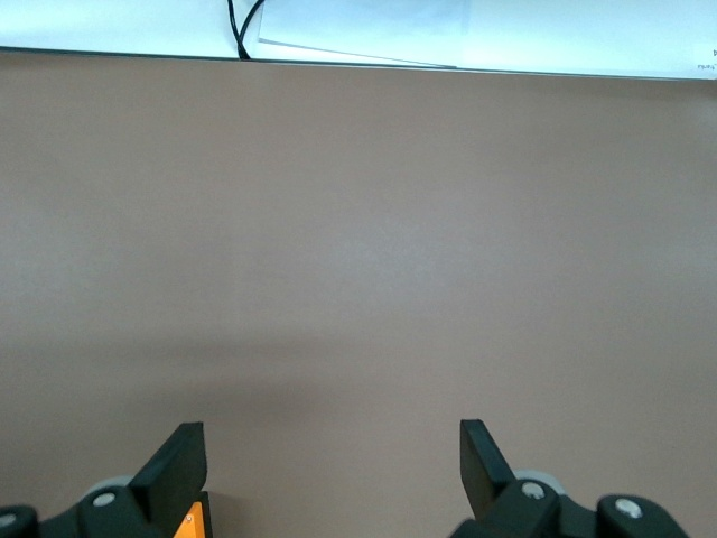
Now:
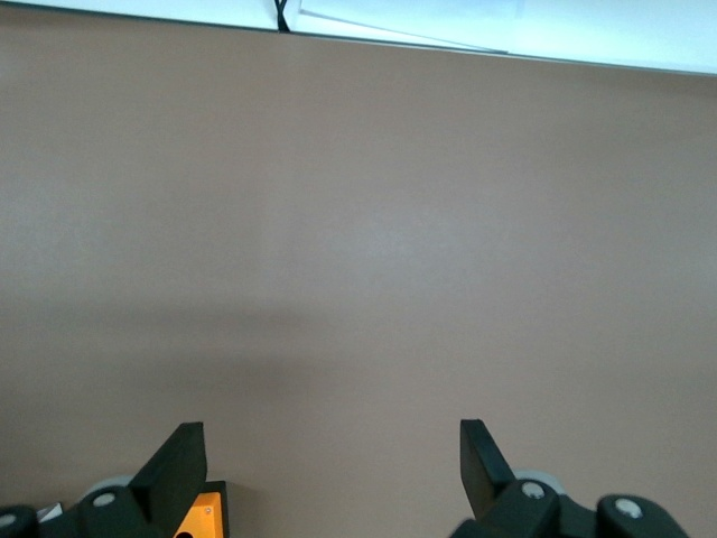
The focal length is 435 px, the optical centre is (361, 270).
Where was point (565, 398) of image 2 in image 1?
[533, 391]
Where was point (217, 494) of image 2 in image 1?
[199, 504]
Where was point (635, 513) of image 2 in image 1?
on the gripper
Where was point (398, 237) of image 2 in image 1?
[362, 245]
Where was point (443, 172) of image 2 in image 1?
[401, 181]
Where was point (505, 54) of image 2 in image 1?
[454, 69]
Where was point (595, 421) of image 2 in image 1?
[564, 412]
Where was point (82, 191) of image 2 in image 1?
[59, 218]
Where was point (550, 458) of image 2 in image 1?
[523, 451]
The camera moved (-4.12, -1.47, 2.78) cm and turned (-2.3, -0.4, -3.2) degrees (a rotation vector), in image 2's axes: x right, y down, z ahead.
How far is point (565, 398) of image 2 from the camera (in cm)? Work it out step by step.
Same point in image 1: (533, 391)
Lens distortion: small
Without the rotation = (533, 391) rotated by (2.3, 0.4, 3.2) degrees = (528, 382)
Parallax in x = 528 − 565 = -37 px
Pixels from centre = 528 − 361 = 167 px
Depth = (focal length × move right − pixels from centre × move ahead) ÷ parallax = (435 × (-4.12) − 167 × 2.78) ÷ (-37) = (-1792.2 − 464.26) ÷ (-37) = -2256.46 ÷ (-37) = 61.0 cm
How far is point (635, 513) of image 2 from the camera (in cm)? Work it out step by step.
Same point in image 1: it moves with the camera, so can't triangulate
Estimated depth ≈ 9.2 cm
